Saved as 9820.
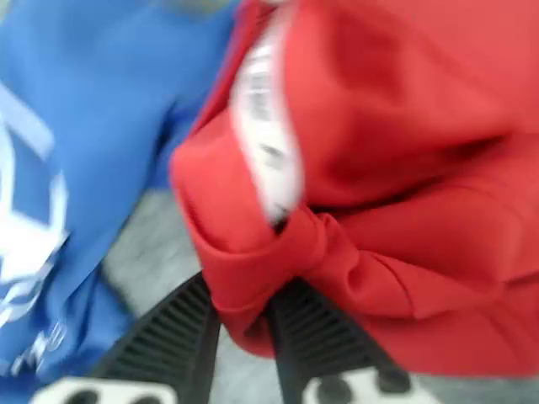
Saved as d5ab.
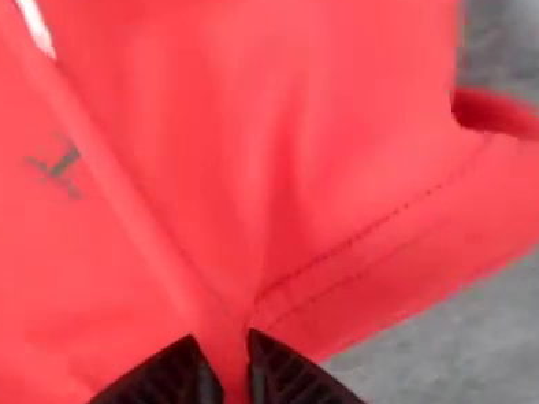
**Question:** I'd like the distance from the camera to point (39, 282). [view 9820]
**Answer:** 7.0 in

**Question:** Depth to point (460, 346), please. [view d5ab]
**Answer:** 7.3 in

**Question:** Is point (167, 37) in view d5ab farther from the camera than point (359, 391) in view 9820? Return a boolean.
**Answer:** true

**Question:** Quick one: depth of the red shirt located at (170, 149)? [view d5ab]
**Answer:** 6.2 in

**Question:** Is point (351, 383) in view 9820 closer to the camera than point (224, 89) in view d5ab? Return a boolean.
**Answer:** true

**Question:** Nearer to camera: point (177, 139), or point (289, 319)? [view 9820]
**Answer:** point (289, 319)

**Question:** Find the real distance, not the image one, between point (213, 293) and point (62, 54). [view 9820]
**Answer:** 4.9 in

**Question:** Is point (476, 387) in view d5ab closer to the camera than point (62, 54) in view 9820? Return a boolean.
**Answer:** false

